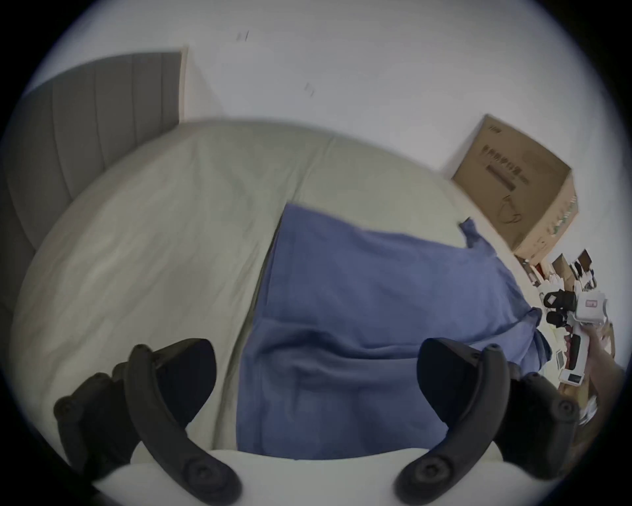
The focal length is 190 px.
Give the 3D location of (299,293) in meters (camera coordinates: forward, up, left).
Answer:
(0.183, -0.040, 0.017)

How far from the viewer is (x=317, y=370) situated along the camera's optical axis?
140 millimetres

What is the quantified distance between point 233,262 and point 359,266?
14.6 cm

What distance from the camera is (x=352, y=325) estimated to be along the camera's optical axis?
6.86 inches

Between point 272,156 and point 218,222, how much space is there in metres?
0.226

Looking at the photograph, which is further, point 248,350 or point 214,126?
point 214,126

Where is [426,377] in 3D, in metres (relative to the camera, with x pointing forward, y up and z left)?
(0.065, -0.057, -0.051)

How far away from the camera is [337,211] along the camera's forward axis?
284 mm

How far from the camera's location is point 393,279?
22.5 centimetres

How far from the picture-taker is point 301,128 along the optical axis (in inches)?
21.92

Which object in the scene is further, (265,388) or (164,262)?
(164,262)

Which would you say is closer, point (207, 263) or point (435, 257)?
point (207, 263)

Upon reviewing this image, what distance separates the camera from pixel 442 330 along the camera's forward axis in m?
0.192

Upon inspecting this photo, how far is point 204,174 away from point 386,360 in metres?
0.376

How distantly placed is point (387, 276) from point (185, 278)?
0.233 m

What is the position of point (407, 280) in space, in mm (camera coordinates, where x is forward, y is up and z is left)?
(231, -35, -121)

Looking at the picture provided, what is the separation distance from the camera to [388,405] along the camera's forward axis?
12.7 centimetres

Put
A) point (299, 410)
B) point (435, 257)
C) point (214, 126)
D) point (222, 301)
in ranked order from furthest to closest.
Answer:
point (214, 126)
point (435, 257)
point (222, 301)
point (299, 410)

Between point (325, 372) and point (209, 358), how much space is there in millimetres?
105

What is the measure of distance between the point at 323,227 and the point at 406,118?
2.754 ft

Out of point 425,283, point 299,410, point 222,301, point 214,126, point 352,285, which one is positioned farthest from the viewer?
point 214,126

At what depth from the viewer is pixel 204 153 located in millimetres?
319

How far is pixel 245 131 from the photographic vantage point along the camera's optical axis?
0.441 metres
